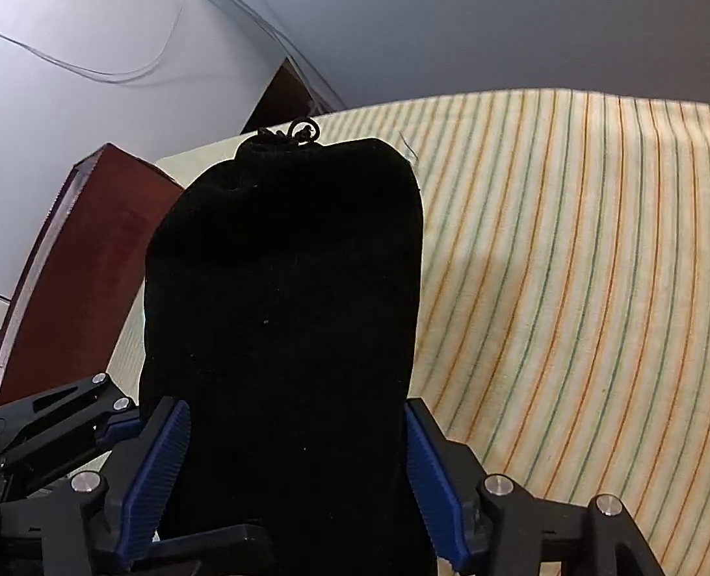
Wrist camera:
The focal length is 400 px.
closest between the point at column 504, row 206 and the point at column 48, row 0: The point at column 504, row 206
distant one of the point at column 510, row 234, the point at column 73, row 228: The point at column 73, row 228
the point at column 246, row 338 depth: 4.7 inches
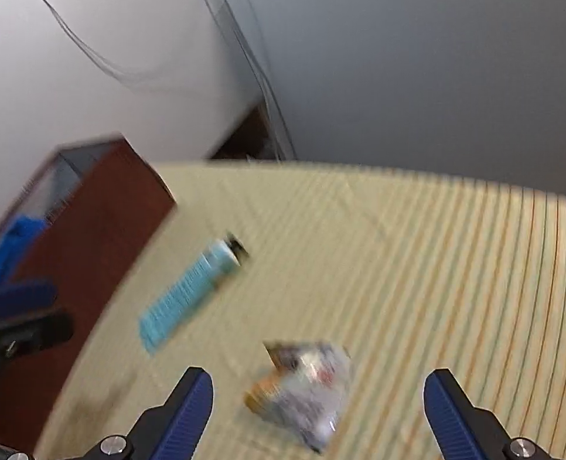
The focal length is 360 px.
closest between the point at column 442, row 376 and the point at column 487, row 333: The point at column 442, row 376
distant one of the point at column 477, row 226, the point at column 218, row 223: The point at column 218, row 223
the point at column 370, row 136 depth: 27.5 inches
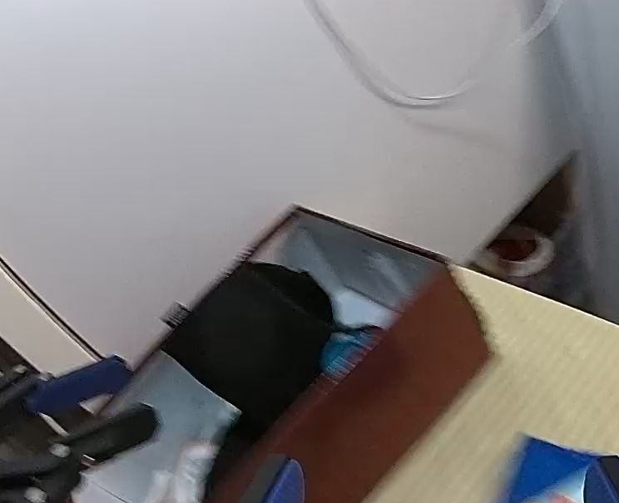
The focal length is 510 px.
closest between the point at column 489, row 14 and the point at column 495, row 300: The point at column 495, row 300
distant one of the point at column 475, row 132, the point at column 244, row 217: The point at column 475, row 132
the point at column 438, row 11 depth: 18.8 inches
